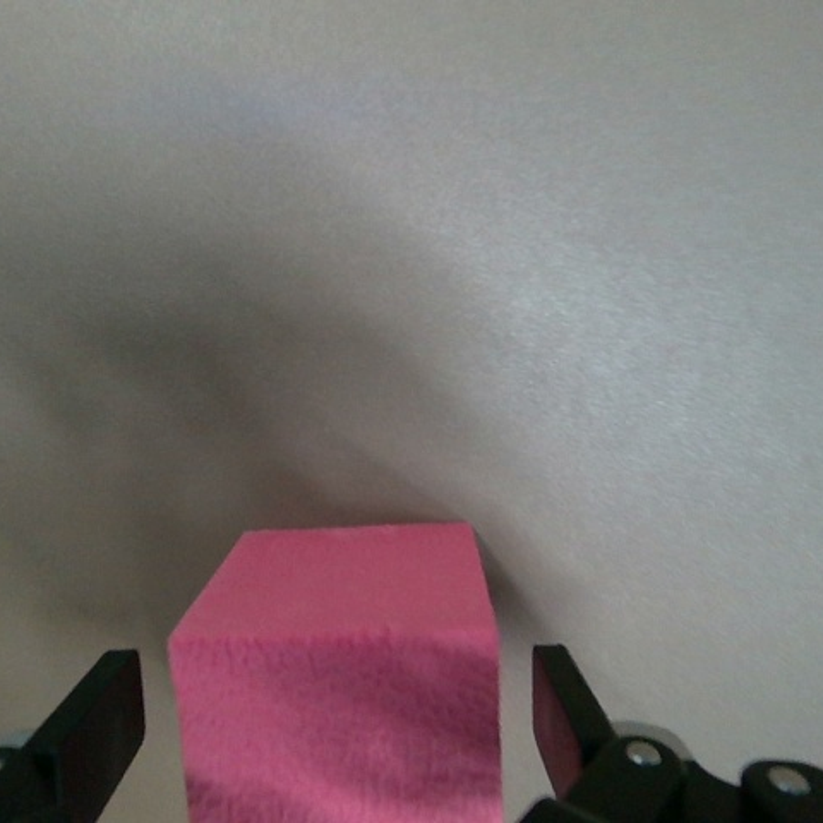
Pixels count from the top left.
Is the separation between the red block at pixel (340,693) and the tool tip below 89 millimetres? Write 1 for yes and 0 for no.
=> 1
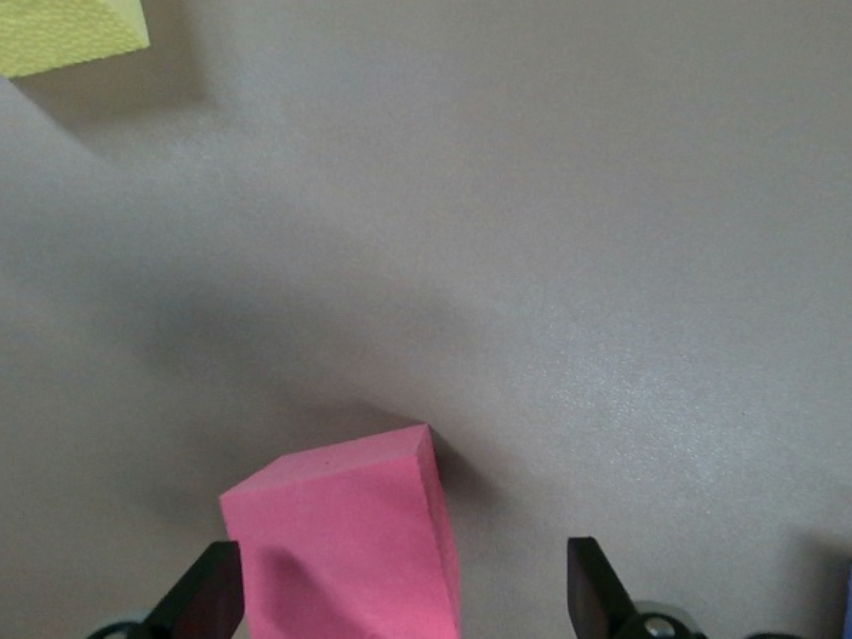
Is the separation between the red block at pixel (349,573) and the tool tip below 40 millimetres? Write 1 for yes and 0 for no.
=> 1
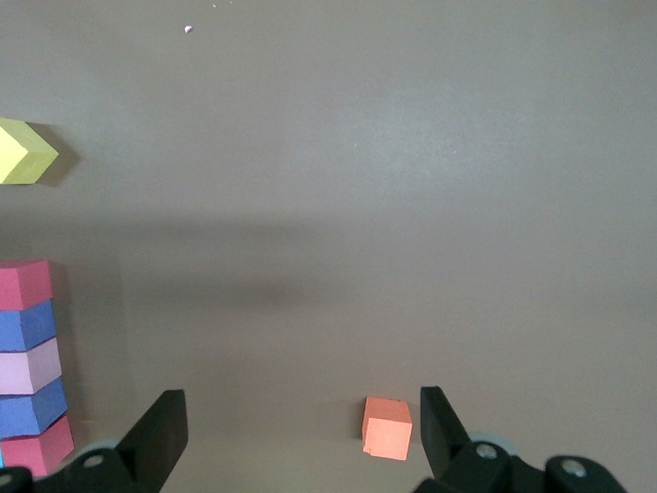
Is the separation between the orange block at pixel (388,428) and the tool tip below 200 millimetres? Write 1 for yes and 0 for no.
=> 0
